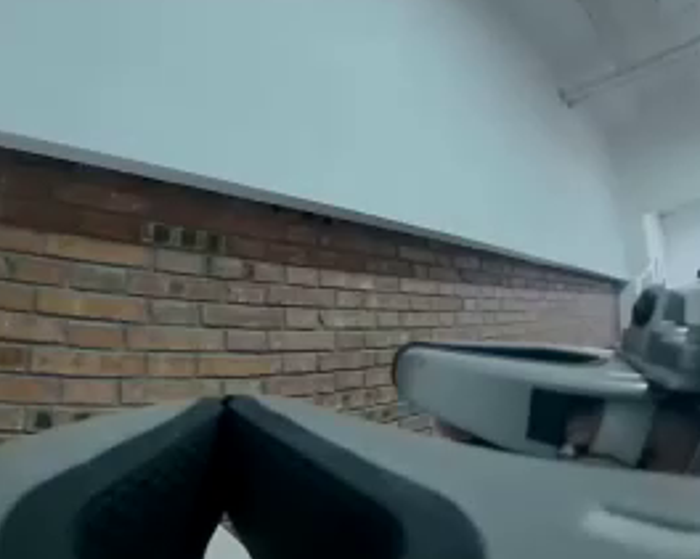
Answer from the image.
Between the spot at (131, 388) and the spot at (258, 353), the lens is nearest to the spot at (131, 388).
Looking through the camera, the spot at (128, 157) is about 63.3 centimetres away.
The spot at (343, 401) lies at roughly 119.7 centimetres from the camera.
